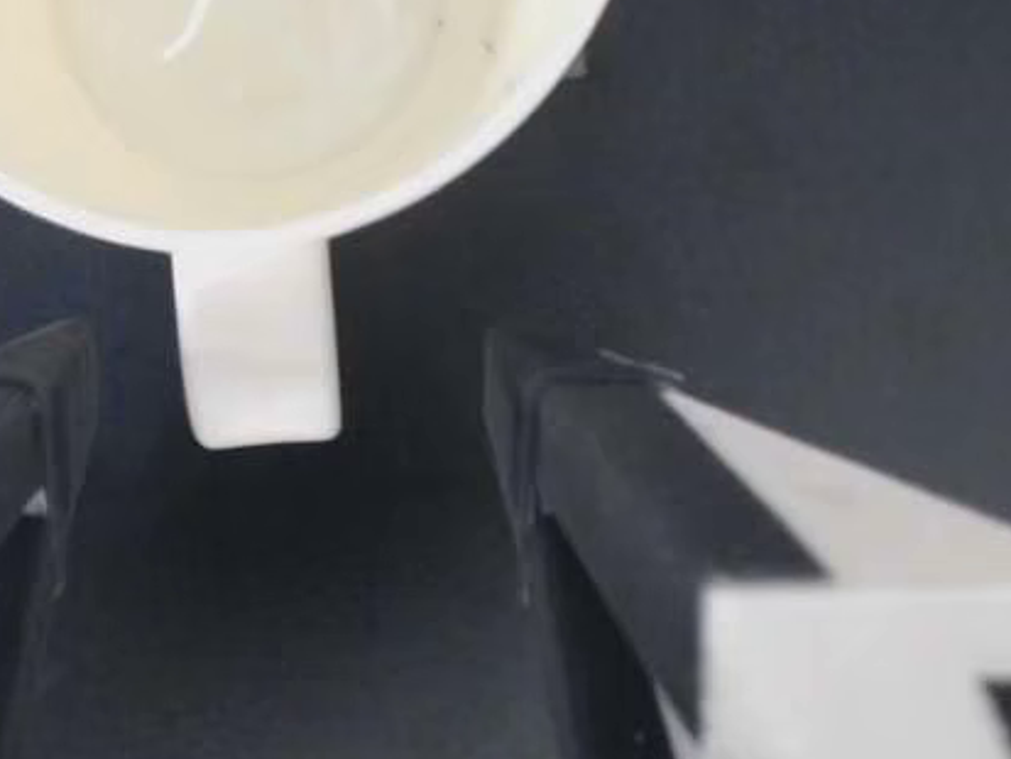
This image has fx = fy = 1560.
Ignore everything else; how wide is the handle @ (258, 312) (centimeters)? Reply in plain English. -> Something like 1.5cm.
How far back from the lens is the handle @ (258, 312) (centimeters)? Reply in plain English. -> Its depth is about 15.0cm.
